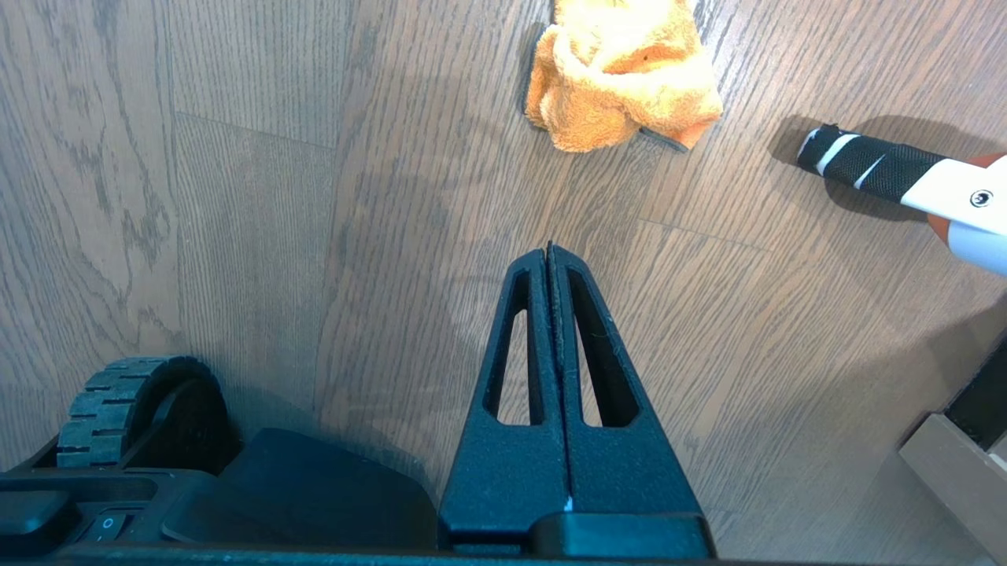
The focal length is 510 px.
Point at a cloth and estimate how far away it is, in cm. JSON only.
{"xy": [624, 79], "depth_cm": 30.3}
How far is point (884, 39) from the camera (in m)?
0.37
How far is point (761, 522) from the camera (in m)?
0.59
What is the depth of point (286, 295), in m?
0.46
